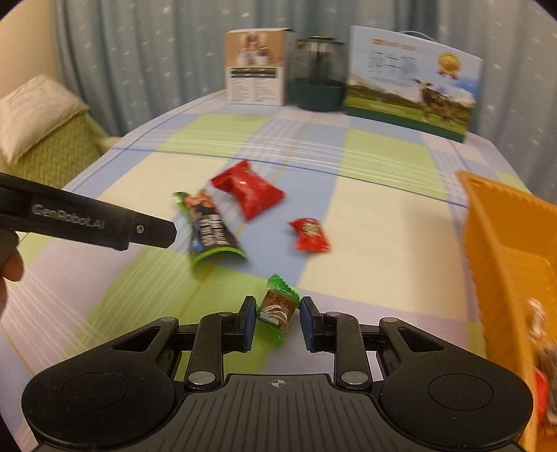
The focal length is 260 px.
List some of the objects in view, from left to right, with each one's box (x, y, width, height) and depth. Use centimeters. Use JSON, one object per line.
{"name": "black green snack packet", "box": [173, 189, 74, 77], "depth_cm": 20.3}
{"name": "red snack packet", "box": [211, 160, 74, 61], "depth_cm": 24.8}
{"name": "brown white cardboard box", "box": [225, 28, 71, 78], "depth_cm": 46.2}
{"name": "black green snack packet", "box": [258, 274, 41, 71], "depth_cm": 14.3}
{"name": "red snack packet", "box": [289, 218, 41, 34], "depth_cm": 21.4}

